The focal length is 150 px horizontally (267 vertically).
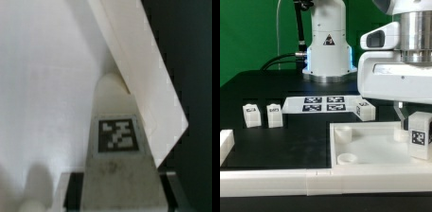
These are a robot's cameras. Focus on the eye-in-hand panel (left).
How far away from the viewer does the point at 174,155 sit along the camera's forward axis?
0.554ft

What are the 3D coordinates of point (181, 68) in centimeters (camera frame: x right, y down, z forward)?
(7.2, -2.0, 14.6)

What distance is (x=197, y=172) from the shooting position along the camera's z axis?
0.178 metres

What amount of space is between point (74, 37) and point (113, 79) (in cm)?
3.9

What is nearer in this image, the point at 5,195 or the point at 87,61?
the point at 87,61

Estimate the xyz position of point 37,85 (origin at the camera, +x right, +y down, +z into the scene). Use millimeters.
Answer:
(-63, -10, 136)

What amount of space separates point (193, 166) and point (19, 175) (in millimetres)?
193

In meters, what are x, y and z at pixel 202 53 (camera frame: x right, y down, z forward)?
(0.092, -0.028, 0.145)

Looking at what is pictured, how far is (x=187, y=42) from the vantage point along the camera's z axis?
0.141 meters

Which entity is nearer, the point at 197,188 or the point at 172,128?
the point at 172,128

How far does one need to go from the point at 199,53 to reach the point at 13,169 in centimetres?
19.6

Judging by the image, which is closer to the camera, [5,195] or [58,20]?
[58,20]

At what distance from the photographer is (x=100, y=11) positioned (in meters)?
0.102

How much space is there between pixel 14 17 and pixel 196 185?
0.216 m

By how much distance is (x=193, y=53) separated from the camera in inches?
5.67

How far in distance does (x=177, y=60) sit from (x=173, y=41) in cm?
1.1

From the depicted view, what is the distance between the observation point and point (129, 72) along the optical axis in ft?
0.373

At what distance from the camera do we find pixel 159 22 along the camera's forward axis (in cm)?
13.4

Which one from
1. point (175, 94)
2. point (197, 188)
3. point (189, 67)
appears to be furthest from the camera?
point (197, 188)

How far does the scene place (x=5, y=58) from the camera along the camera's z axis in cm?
12.8

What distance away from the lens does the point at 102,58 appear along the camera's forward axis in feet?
0.442

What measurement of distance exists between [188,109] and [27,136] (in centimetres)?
16.4

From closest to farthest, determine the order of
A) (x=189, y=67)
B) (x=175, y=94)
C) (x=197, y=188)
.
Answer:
(x=175, y=94) < (x=189, y=67) < (x=197, y=188)
